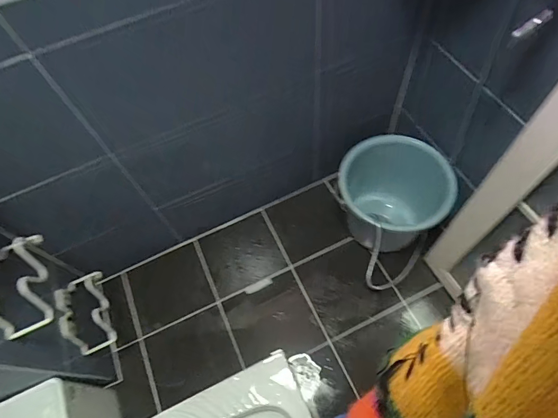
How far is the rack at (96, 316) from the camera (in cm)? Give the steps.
Opposite edges: (75, 279), (93, 353)
Physical span: about 23.8 cm
Apparent span = sqrt((93 - 75)^2 + (353 - 279)^2) = 76 px
Focal length: about 360 px
Distance from the camera = focal length * physical span / apparent span = 360 * 23.8 / 76 = 112.7 cm
